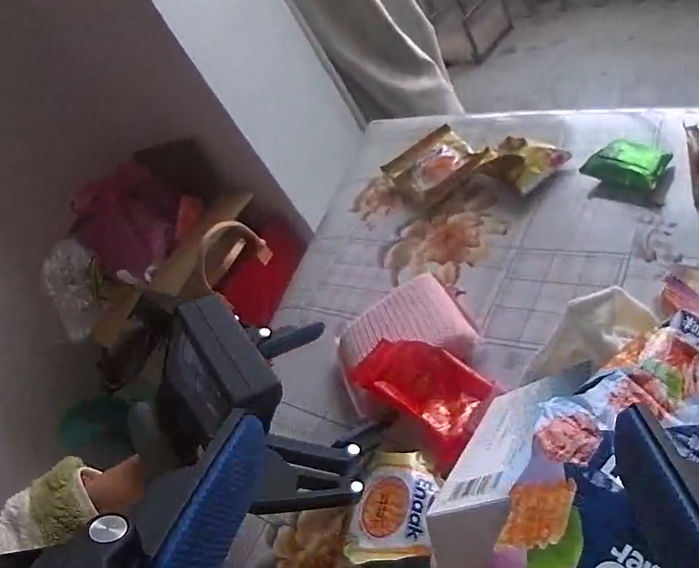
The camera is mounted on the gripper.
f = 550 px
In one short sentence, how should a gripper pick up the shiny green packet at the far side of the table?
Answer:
Pinch it gently by the edges so the packet doesn't burst or its contents get crushed.
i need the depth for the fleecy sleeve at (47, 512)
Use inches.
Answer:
Roughly 14.5 inches.
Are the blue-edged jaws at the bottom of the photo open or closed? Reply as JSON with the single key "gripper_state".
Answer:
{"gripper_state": "open"}
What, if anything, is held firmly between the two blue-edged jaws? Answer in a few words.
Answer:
Nothing appears to be gripped
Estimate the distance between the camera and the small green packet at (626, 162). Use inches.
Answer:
Roughly 16.9 inches.
